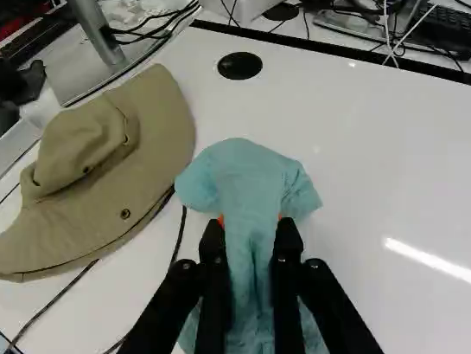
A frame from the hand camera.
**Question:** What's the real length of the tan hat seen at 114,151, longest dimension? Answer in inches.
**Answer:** About 12 inches.

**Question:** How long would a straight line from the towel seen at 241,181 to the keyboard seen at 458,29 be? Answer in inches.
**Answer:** Straight line: 21 inches.

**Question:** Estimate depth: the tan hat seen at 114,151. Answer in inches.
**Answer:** Somewhere near 10 inches.

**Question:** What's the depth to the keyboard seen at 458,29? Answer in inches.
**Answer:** That's 14 inches.

